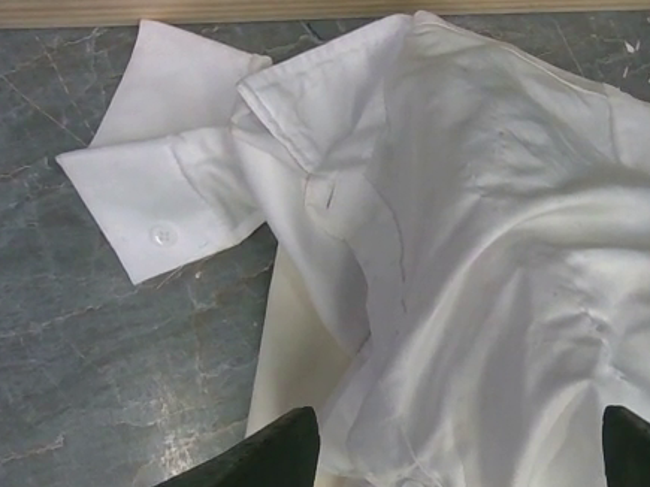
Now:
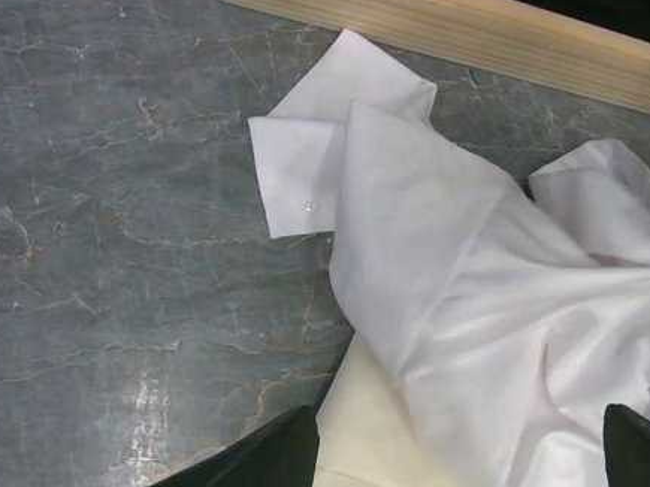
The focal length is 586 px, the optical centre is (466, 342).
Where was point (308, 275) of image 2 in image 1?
[185, 322]
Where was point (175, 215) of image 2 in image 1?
[11, 300]
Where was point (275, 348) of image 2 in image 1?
[173, 412]
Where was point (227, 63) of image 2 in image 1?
[12, 104]
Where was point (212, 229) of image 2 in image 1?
[60, 303]
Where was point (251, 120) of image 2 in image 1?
[63, 161]
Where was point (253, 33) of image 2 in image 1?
[30, 58]
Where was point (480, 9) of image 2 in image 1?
out of view
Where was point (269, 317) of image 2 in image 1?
[156, 380]
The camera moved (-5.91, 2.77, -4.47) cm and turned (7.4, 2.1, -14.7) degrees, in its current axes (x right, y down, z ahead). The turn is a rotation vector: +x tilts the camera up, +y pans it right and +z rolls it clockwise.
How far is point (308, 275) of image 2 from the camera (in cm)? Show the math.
Same point in image 1: (185, 322)
Lens distortion: small
With the camera's turn undone = (185, 322) rotated by (-7.4, -2.1, 14.7) degrees = (164, 323)
Disparity in x = 164 − 308 = -144 px
Pixels from centre = 164 − 466 = -302 px
Depth = (focal length × move right − pixels from centre × move ahead) / disparity = (586 × (-5.91) − (-302) × (-4.47)) / (-144) = (-3463.26 − 1349.94) / (-144) = -4813.2 / (-144) = 33.4 cm
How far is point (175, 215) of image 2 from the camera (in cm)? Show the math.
Same point in image 1: (11, 300)
Lens distortion: too large to triangulate
Depth by eye ≈ 31.0 cm
